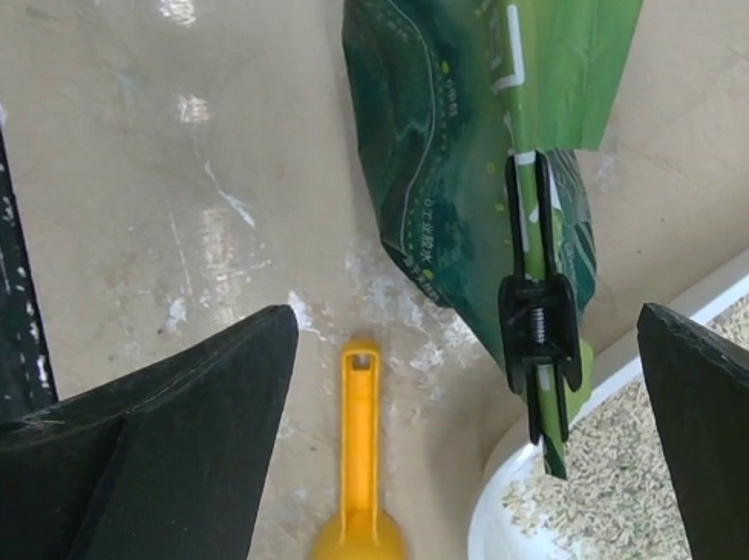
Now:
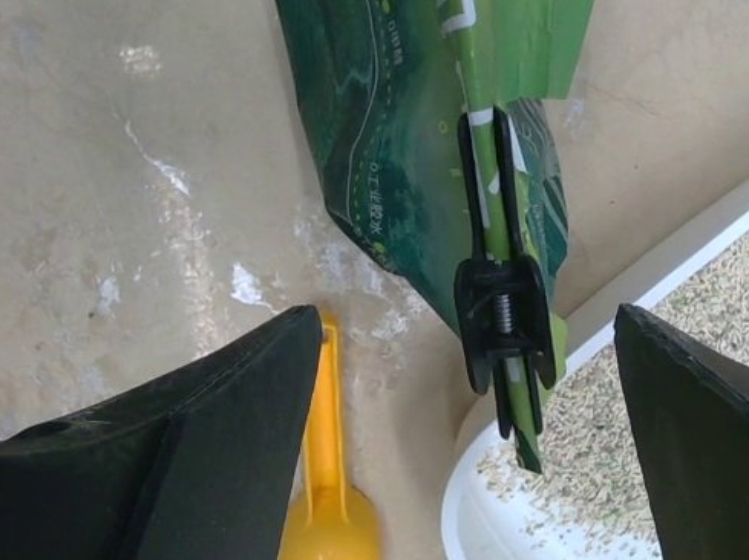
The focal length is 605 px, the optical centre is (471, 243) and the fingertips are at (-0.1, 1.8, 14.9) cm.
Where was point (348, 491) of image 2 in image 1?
[379, 515]
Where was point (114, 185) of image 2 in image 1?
[190, 216]
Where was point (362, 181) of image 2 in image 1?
[416, 215]
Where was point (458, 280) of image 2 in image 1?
[502, 292]
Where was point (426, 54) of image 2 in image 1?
[478, 108]
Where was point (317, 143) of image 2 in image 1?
[376, 183]
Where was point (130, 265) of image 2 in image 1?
[198, 288]
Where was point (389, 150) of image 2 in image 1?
[443, 188]
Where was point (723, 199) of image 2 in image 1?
[745, 252]
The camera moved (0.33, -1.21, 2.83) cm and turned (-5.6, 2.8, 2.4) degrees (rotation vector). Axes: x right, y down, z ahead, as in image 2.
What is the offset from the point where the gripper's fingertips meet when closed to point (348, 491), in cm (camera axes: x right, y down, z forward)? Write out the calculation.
In image 1: (379, 515)
Lens distortion: small
Without the rotation = (379, 515) rotated by (5.6, -2.8, -2.4) degrees = (363, 453)
Disparity in y = 453 - 491 = -38 px
Pixels from centre = 453 - 243 = 210 px
Depth = (focal length × move down - pixels from centre × move ahead) / disparity = (605 × (-1.21) - 210 × 2.83) / (-38) = (-732.05 - 594.3) / (-38) = -1326.35 / (-38) = 34.9 cm
Right of the camera ≈ -7.2 cm
Down from the camera ≈ 14.5 cm
Offset = (right, down, depth) - fingertips = (-7.2, 14.5, 34.9) - (-0.1, 1.8, 14.9) = (-7.1, 12.7, 20.0) cm
Between the fingers? no
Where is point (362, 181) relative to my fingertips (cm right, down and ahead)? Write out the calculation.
In image 1: (416, 215)
Lens distortion: small
Without the rotation = (416, 215) rotated by (5.6, -2.8, -2.4) degrees = (383, 158)
Disparity in y = 158 - 181 = -23 px
Pixels from centre = 158 - 243 = -85 px
Depth = (focal length × move down - pixels from centre × move ahead) / disparity = (605 × (-1.21) - (-85) × 2.83) / (-23) = (-732.05 - (-240.55)) / (-23) = -491.5 / (-23) = 21.4 cm
Right of the camera = (x - centre x) × depth / focal length = (362 - 471) × 21.4 / 605 = -3.9 cm
Down from the camera = (y - centre y) × depth / focal length = (181 - 243) × 21.4 / 605 = -2.2 cm
Offset = (right, down, depth) - fingertips = (-3.9, -2.2, 21.4) - (-0.1, 1.8, 14.9) = (-3.8, -4.0, 6.5) cm
Between the fingers? no
